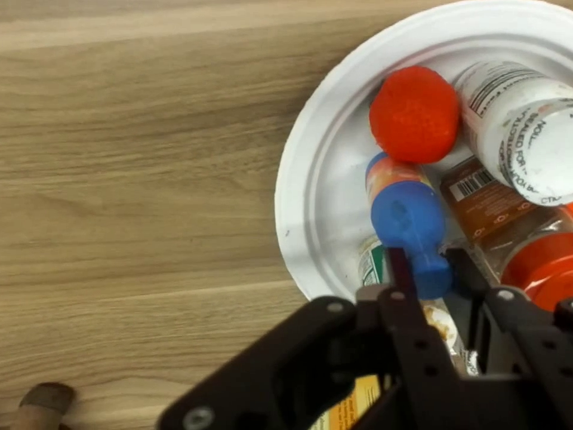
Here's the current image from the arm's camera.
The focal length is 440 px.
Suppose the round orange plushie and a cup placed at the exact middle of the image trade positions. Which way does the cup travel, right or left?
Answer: right
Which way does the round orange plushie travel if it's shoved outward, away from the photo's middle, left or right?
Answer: right
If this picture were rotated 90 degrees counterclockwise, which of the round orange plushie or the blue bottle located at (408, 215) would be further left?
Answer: the round orange plushie
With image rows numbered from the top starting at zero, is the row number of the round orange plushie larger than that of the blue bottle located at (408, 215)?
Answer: no
